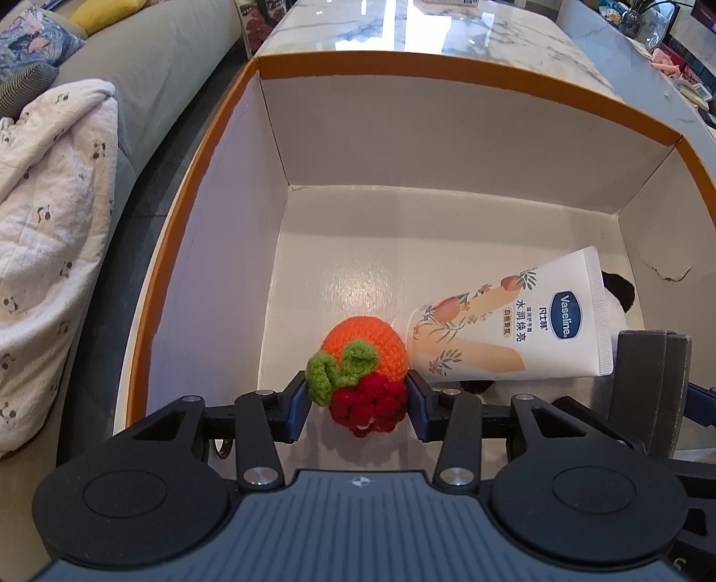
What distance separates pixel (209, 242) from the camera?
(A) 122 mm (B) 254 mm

A

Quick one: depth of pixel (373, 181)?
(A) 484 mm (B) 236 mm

B

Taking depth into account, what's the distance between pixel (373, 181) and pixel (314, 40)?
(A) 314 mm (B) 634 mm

A

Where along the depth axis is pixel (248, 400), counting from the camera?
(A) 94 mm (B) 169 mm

A

